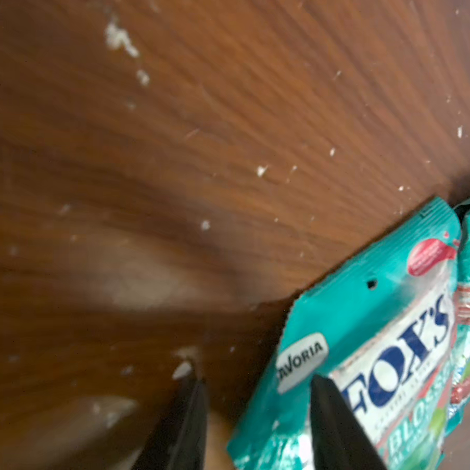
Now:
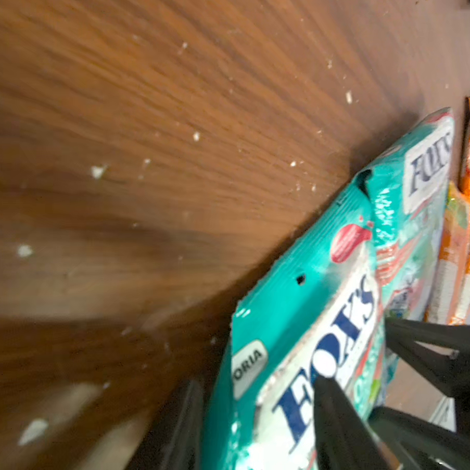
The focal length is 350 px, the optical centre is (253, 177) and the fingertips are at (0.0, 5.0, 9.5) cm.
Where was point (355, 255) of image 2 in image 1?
[434, 272]
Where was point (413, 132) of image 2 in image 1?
out of view
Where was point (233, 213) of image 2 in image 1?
[346, 224]
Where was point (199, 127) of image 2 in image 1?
[335, 144]
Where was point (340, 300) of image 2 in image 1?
[412, 315]
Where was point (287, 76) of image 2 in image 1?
[410, 106]
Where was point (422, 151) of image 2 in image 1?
out of view
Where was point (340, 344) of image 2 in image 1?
[405, 360]
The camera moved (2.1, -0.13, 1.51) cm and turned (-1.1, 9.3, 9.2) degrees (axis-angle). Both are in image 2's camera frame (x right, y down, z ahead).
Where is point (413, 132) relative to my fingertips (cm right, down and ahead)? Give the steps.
Match in image 1: out of view, so can't triangulate
Depth ≈ 21.3 cm
Right of the camera ≈ 9.8 cm
Down from the camera ≈ -2.6 cm
Offset = (right, down, depth) - fingertips = (9.8, -2.6, 21.3) - (0.0, 5.0, 9.5) = (9.8, -7.6, 11.8) cm
Between the fingers? no
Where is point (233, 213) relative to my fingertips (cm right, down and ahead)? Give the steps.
Match in image 1: (346, 224)
Lens distortion: small
Corrected for the turn = (346, 224) rotated by (1.1, -9.3, -9.2) degrees = (293, 205)
Shift in x = 293 - 233 = 60 px
Pixels from centre = 293 - 253 = 40 px
Depth = (focal length * move right - pixels from centre * move ahead) / shift = (350 * 2.1 - 40 * 1.51) / 60 = (735 - 60.4) / 60 = 674.6 / 60 = 11.2 cm
Right of the camera = (x - centre x) * depth / focal length = (233 - 253) * 11.2 / 350 = -0.6 cm
Down from the camera = (y - centre y) * depth / focal length = (213 - 177) * 11.2 / 350 = 1.2 cm
Offset = (right, down, depth) - fingertips = (-0.6, 1.2, 11.2) - (0.0, 5.0, 9.5) = (-0.6, -3.8, 1.7) cm
Between the fingers? no
